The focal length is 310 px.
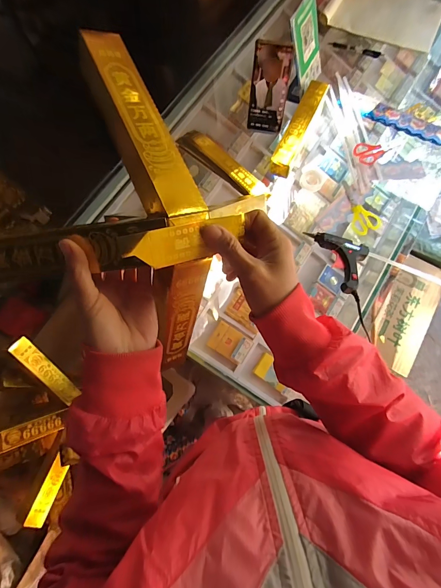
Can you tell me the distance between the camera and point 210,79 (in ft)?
2.443

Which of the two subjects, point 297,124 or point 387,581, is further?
point 297,124

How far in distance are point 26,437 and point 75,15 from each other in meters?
1.673

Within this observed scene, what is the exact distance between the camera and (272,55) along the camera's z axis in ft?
1.861

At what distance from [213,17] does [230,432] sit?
4.295 ft

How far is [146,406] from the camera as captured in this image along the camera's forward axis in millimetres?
289

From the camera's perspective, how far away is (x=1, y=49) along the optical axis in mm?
1619

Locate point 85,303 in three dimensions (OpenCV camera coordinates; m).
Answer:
(-0.120, 0.008, 0.278)

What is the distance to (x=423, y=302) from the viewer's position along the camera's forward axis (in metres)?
0.773

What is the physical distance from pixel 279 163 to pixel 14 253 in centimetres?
50.3

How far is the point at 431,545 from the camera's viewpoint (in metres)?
0.181

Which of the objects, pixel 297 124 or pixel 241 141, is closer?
pixel 297 124

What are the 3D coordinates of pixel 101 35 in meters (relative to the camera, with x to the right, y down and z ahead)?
(-0.124, -0.271, 0.324)

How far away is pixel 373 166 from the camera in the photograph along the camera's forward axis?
0.634 metres

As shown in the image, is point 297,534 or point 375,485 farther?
point 375,485

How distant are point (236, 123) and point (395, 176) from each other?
39.1cm

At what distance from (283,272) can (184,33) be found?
3.981 ft

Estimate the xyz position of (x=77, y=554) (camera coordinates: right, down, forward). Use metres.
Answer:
(-0.126, 0.228, 0.275)

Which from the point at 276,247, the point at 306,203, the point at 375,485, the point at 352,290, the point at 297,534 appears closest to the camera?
the point at 297,534

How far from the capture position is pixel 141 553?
0.197 m

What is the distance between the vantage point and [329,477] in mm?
229

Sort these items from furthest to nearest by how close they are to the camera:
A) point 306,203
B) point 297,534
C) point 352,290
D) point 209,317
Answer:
1. point 306,203
2. point 209,317
3. point 352,290
4. point 297,534

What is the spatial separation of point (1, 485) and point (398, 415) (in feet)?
3.204
